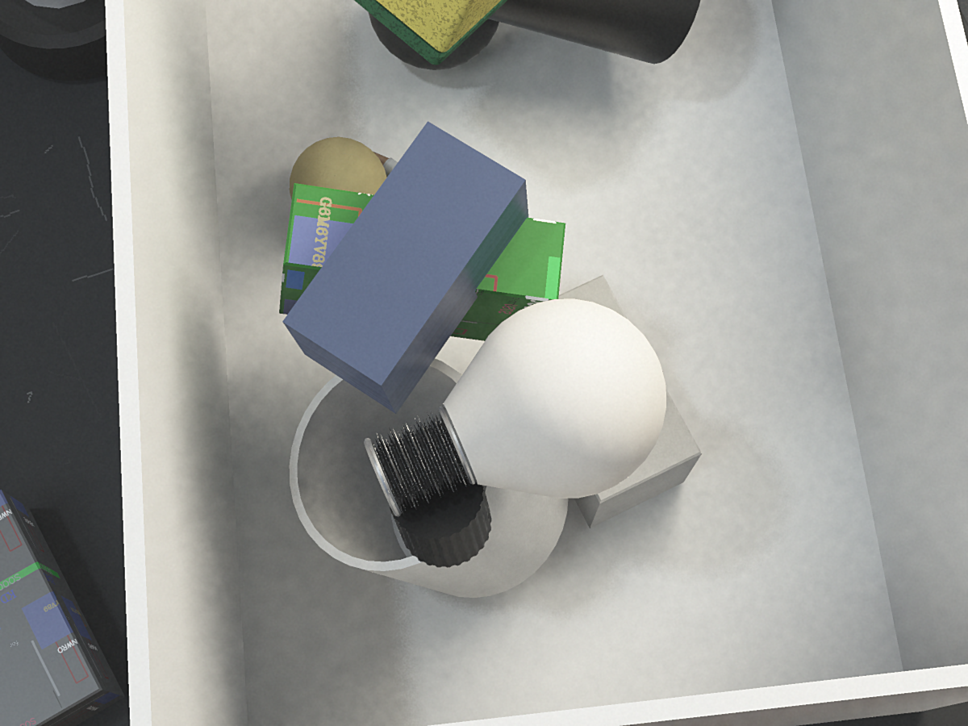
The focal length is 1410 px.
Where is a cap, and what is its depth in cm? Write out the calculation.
Location: (446, 524)
Edges: (404, 543), (488, 506)
Span in the image = √((488 − 404)² + (543 − 506)²) = 92 px
Actual span ≈ 2.8 cm
Depth = focal length × actual span / span in the image = 1410 × 2.8 / 92 = 42.9 cm
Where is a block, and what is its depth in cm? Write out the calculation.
Location: (409, 267)
Edges: (335, 373), (486, 156)
Span in the image = √((486 − 335)² + (373 − 156)²) = 264 px
Actual span ≈ 8.1 cm
Depth = focal length × actual span / span in the image = 1410 × 8.1 / 264 = 43.3 cm
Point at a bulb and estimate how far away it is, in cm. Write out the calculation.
Location: (537, 410)
Edges: (378, 479), (657, 359)
Span in the image = √((657 − 378)² + (479 − 359)²) = 304 px
Actual span ≈ 8.7 cm
Depth = focal length × actual span / span in the image = 1410 × 8.7 / 304 = 40.4 cm
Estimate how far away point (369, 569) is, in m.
0.457
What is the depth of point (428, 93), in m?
0.609
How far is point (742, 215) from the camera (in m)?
0.593
